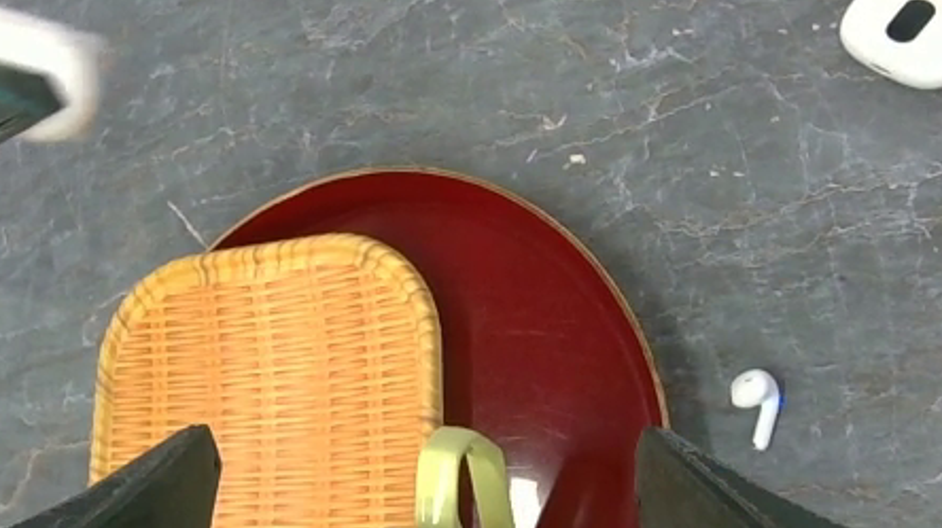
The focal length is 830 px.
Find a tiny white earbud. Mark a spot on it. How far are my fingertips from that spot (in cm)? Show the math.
Where the fingertips would meet: pixel (424, 446), depth ≈ 14.9 cm
Tiny white earbud: pixel (752, 391), depth ≈ 33.1 cm
Forward = object depth − fingertip depth = 33.1 − 14.9 = 18.2 cm
Right of the fingertips ≈ 12.8 cm
Down from the fingertips ≈ 0.3 cm
Distance = √(forward² + right² + down²) = √(18.2² + 12.8² + 0.3²) = 22.3 cm
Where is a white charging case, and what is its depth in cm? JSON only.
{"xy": [921, 22], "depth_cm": 32.1}
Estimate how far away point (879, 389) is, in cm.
32.2
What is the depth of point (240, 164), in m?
0.490
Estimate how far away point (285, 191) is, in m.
0.470
